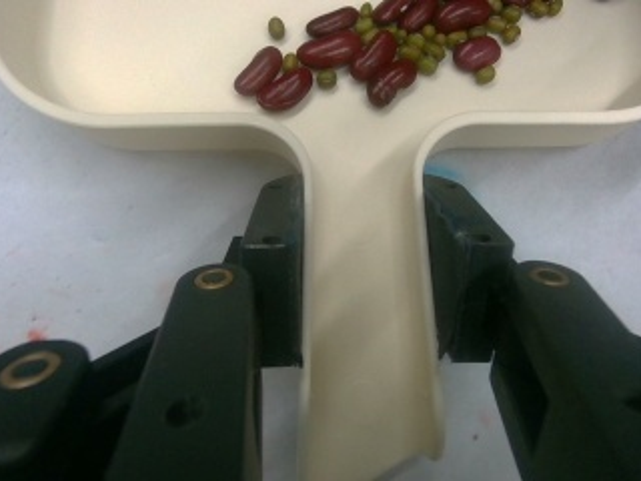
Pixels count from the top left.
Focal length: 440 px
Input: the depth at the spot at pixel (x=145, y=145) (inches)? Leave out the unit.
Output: 4.0
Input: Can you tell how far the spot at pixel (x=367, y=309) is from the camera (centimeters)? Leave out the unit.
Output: 9.8
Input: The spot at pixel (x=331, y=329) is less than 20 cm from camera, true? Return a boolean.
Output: True
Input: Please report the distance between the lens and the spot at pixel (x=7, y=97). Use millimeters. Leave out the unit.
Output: 124
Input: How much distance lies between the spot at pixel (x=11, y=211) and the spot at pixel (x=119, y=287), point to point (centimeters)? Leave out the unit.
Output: 3.7
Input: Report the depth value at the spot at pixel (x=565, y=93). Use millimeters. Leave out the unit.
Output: 109
